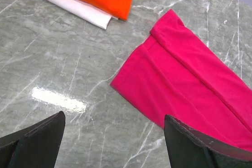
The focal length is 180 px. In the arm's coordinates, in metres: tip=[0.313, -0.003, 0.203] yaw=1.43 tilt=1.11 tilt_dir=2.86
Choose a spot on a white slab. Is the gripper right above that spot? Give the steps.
White slab: at (83, 10)
Spot straight below the gripper: (88, 127)
Offset right in the picture: about -0.026 m
Offset up in the picture: about 0.224 m
Picture right, in the arm's axes = (cos(yaw), sin(yaw)) = (cos(1.43), sin(1.43)) = (0.140, 0.990)
Picture up, in the arm's axes = (-sin(yaw), cos(yaw)) = (-0.990, 0.140)
Move = offset right * picture right + offset up * picture up = -0.026 * (0.140, 0.990) + 0.224 * (-0.990, 0.140) = (-0.225, 0.006) m
Goal = tip + move = (0.313, -0.003) + (-0.225, 0.006) = (0.088, 0.003) m
Length of the move = sqrt((-0.225)^2 + 0.006^2) = 0.225 m
Lined up (within 0.02 m)? 0.225 >= 0.02, so no
